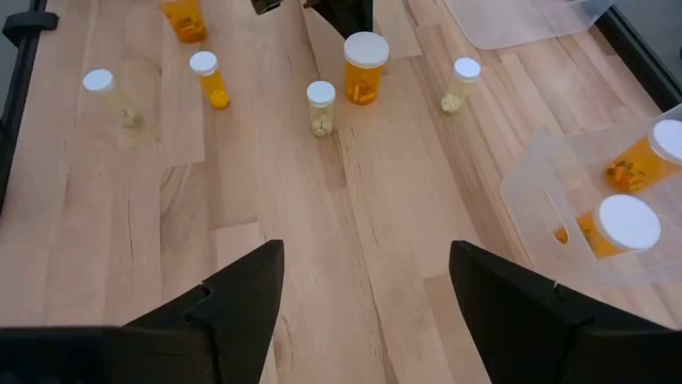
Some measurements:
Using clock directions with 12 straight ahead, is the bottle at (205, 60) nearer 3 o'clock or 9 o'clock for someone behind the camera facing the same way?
9 o'clock

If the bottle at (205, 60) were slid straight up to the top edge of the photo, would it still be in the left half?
Yes

